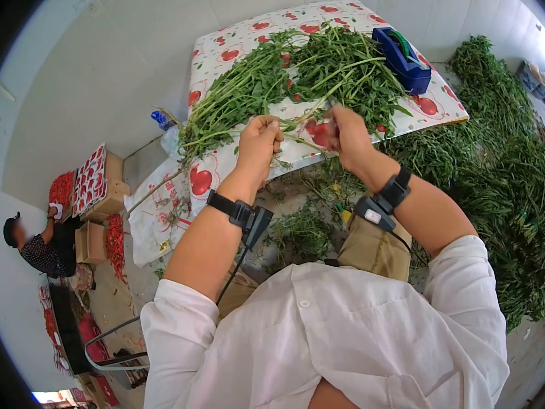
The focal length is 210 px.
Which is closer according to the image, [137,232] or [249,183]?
[249,183]

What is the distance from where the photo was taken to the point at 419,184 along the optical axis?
0.248 metres

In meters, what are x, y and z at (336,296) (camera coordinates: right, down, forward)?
(0.077, 0.113, 0.230)

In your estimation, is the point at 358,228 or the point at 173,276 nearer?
the point at 173,276

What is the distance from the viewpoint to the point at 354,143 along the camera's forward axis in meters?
0.282

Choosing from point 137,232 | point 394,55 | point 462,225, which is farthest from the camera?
point 137,232

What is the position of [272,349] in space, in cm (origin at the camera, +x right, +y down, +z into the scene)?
(-0.3, 14.7, 17.5)

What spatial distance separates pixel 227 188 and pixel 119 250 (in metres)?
1.298

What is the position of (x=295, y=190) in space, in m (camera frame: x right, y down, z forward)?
(0.105, -0.067, 0.968)

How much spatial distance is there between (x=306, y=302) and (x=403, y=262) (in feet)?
0.918

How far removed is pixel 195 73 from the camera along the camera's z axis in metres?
0.601

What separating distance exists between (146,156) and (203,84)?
1055mm

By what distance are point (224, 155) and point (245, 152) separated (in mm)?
177

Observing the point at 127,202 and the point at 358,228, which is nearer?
the point at 358,228

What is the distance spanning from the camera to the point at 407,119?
38.5cm

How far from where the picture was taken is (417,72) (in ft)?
1.048

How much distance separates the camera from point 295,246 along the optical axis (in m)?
0.888

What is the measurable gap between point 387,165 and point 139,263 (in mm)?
1281

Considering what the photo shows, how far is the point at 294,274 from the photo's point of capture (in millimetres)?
325

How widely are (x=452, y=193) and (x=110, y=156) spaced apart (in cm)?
214.7

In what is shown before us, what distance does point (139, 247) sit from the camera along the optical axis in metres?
1.058

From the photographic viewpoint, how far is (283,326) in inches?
8.06

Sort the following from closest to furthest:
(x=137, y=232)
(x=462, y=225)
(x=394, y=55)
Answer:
(x=462, y=225) < (x=394, y=55) < (x=137, y=232)
